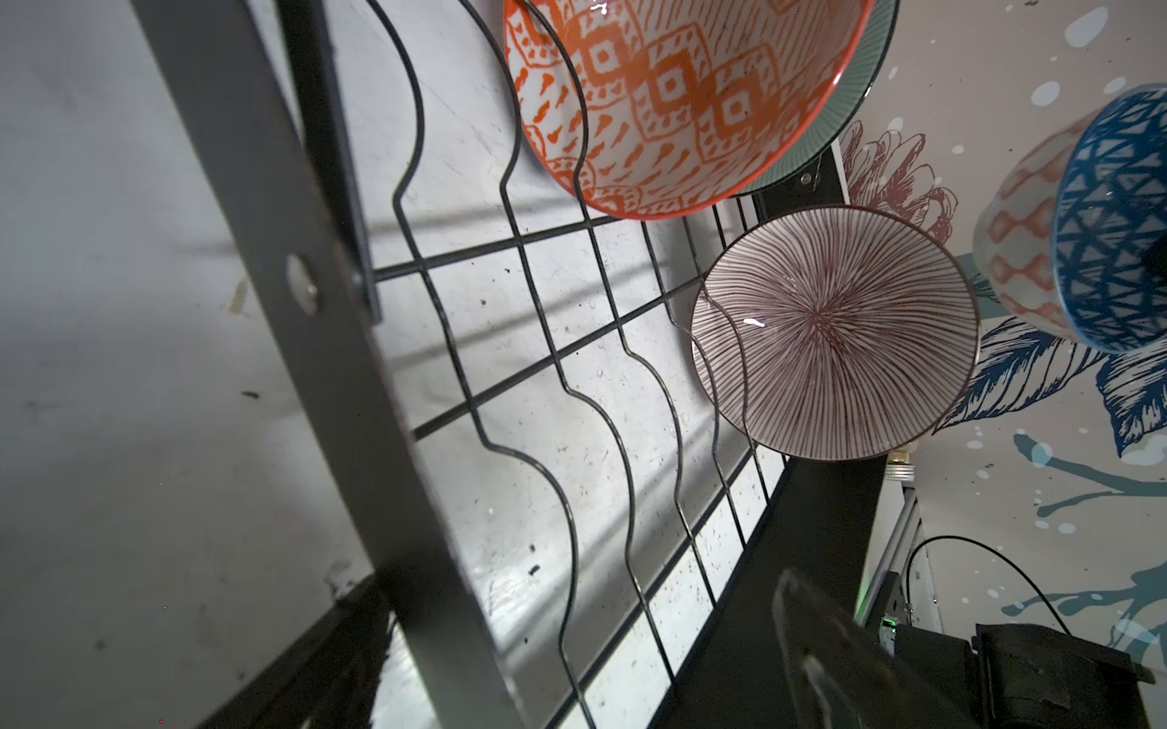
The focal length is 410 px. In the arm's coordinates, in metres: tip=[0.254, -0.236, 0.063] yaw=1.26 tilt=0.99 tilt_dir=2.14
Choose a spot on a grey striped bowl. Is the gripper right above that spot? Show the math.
Grey striped bowl: at (845, 297)
Spot straight below the gripper: (468, 558)
Gap right in the image: about 0.149 m
Gap up in the image: about 0.098 m
Image right, in the arm's axes = (cos(yaw), sin(yaw)) = (cos(1.26), sin(1.26)) = (0.306, 0.952)
Image up, in the arm's axes = (-sin(yaw), cos(yaw)) = (-0.952, 0.306)
Move = gap right * image right + gap up * image up = 0.149 * (0.306, 0.952) + 0.098 * (-0.952, 0.306) = (-0.048, 0.172) m
Goal = tip + move = (0.254, -0.236) + (-0.048, 0.172) = (0.206, -0.064) m
Distance to move = sqrt((-0.048)^2 + 0.172^2) = 0.179 m
Lined up (within 0.02 m)? 0.179 >= 0.02, so no
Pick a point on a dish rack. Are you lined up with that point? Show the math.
Dish rack: at (557, 537)
Spot straight below the gripper: (468, 558)
Gap right in the image: about 0.035 m
Gap up in the image: about 0.002 m
Image right, in the arm's axes = (cos(yaw), sin(yaw)) = (cos(1.26), sin(1.26)) = (0.306, 0.952)
Image up, in the arm's axes = (-sin(yaw), cos(yaw)) = (-0.952, 0.306)
Move = gap right * image right + gap up * image up = 0.035 * (0.306, 0.952) + 0.002 * (-0.952, 0.306) = (0.009, 0.034) m
Goal = tip + move = (0.254, -0.236) + (0.009, 0.034) = (0.263, -0.202) m
Distance to move = sqrt(0.009^2 + 0.034^2) = 0.035 m
Lined up (within 0.02 m)? 0.035 >= 0.02, so no
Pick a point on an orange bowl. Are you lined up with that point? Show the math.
Orange bowl: at (707, 79)
Spot straight below the gripper: (468, 558)
Gap right in the image: about 0.059 m
Gap up in the image: about 0.165 m
Image right, in the arm's axes = (cos(yaw), sin(yaw)) = (cos(1.26), sin(1.26)) = (0.306, 0.952)
Image up, in the arm's axes = (-sin(yaw), cos(yaw)) = (-0.952, 0.306)
Move = gap right * image right + gap up * image up = 0.059 * (0.306, 0.952) + 0.165 * (-0.952, 0.306) = (-0.139, 0.107) m
Goal = tip + move = (0.254, -0.236) + (-0.139, 0.107) = (0.115, -0.129) m
Distance to move = sqrt((-0.139)^2 + 0.107^2) = 0.175 m
Lined up (within 0.02 m)? 0.175 >= 0.02, so no
